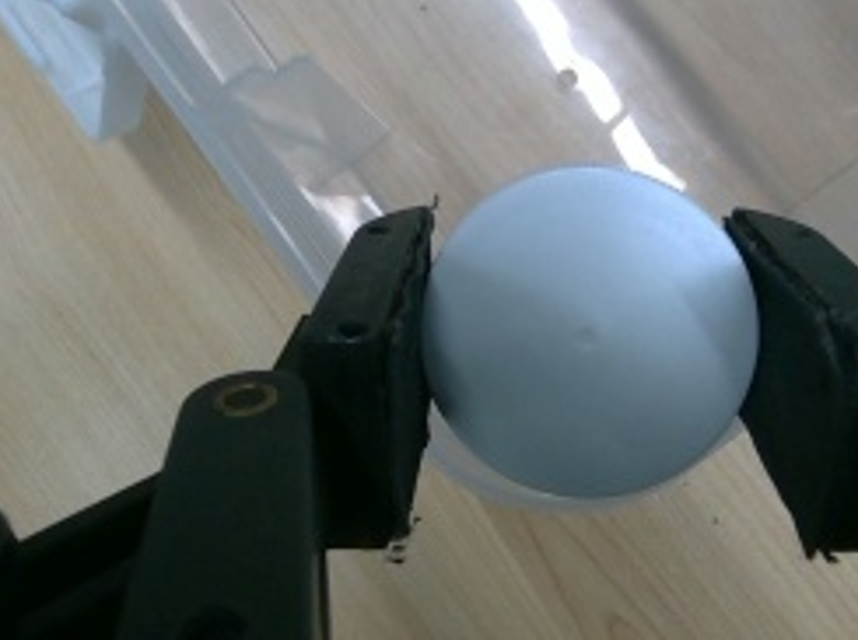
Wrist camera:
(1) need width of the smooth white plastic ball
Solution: 1.5 inches.
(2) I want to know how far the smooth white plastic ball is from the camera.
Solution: 3.2 inches.
